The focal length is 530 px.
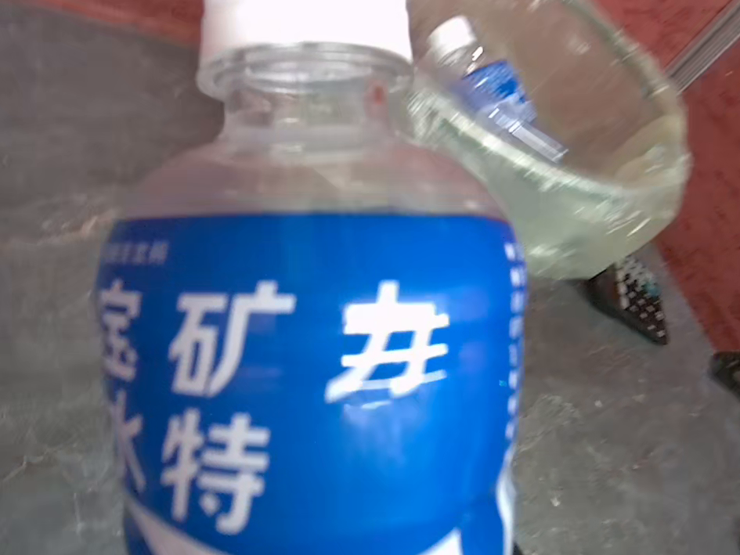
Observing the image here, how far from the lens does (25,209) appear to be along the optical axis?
1.362 feet

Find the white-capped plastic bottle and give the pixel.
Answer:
[301,133]

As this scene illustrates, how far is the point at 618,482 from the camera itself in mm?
566

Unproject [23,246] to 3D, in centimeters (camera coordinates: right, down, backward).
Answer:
(-27.8, -2.4, -40.1)

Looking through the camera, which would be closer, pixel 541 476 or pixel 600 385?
pixel 541 476

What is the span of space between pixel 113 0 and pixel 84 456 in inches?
18.96

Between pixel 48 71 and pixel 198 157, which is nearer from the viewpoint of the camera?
pixel 198 157

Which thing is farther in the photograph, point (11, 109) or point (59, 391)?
point (11, 109)

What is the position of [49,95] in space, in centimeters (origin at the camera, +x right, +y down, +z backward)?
(-31.2, -16.6, -47.9)

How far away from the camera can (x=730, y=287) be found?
82.0cm

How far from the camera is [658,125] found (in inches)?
13.84

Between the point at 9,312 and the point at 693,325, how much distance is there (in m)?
0.825

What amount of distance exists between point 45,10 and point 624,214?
0.597 m

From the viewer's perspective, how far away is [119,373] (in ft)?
0.203

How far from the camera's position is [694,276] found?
0.869 meters

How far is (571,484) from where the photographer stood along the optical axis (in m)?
0.536

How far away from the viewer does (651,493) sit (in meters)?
0.579
